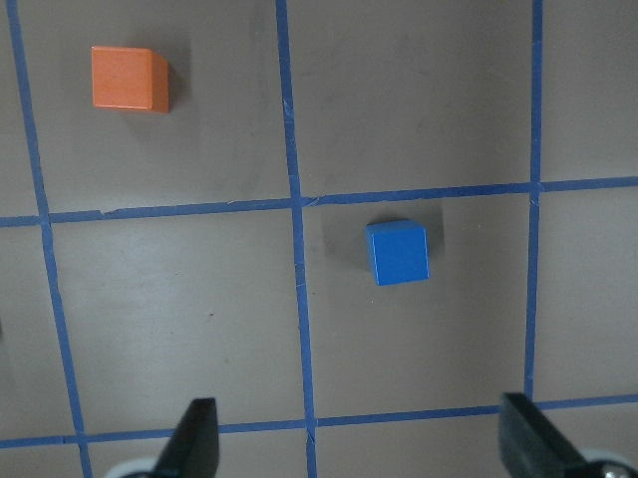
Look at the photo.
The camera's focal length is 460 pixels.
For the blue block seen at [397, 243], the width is 5.3 cm.
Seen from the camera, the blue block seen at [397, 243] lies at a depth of 41.3 cm.
